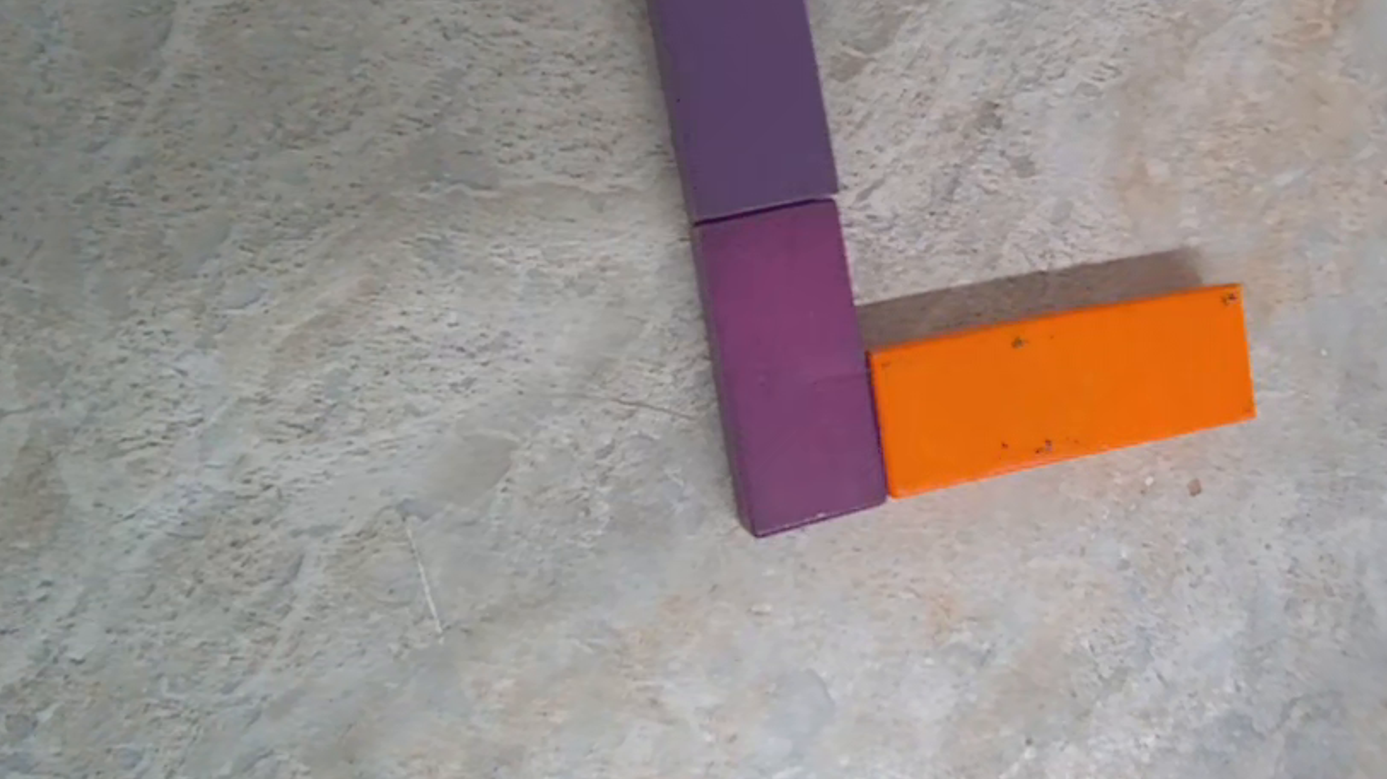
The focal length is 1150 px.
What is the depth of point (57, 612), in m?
0.197
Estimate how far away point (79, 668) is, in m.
0.198
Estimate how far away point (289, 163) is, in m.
0.210
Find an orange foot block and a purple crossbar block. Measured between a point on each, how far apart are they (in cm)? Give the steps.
Orange foot block: pixel (1006, 397), depth ≈ 23.4 cm
Purple crossbar block: pixel (767, 262), depth ≈ 22.1 cm
Difference in the image plane ≈ 5.5 cm
Depth difference = 23.4 - 22.1 = 1.3 cm
Straight-line distance = √(difference in the image plane² + depth difference²) = √(5.5² + 1.3²) = 5.7 cm
